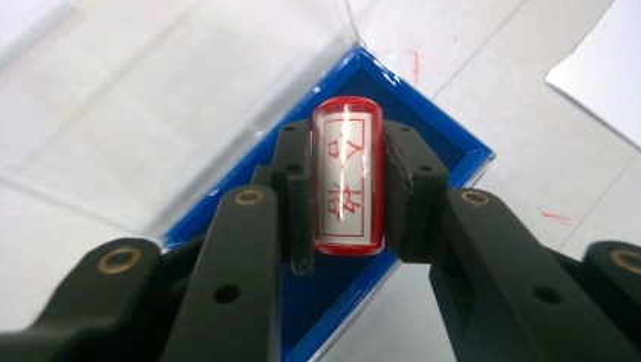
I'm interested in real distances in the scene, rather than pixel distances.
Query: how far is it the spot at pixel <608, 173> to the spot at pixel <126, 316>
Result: 8.0 inches
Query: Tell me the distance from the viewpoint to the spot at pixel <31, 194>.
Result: 6.8 inches
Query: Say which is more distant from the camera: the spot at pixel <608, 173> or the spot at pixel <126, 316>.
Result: the spot at pixel <608, 173>
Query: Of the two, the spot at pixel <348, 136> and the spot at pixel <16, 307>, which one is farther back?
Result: the spot at pixel <16, 307>
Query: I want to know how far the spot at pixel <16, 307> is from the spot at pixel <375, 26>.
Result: 9.2 inches
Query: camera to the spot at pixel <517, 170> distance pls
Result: 6.4 inches
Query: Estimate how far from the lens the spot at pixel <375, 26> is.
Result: 7.2 inches
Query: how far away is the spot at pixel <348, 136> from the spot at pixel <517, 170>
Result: 4.3 inches
